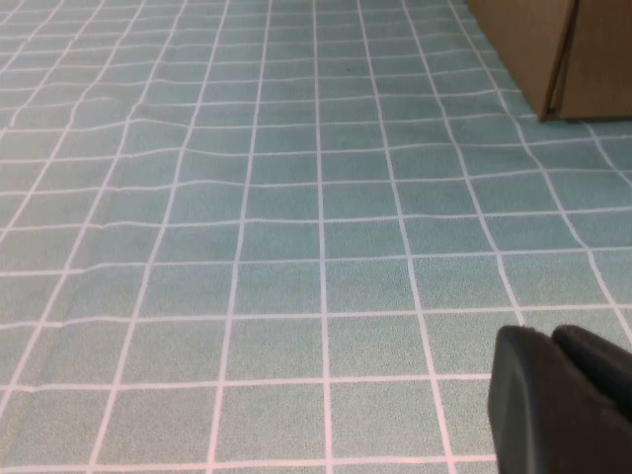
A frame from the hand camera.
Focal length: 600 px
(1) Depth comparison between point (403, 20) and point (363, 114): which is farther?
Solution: point (403, 20)
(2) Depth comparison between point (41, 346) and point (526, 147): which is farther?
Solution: point (526, 147)
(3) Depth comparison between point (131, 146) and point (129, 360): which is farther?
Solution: point (131, 146)
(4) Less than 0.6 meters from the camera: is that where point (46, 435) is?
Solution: yes
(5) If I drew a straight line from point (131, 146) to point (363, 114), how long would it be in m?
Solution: about 0.17 meters
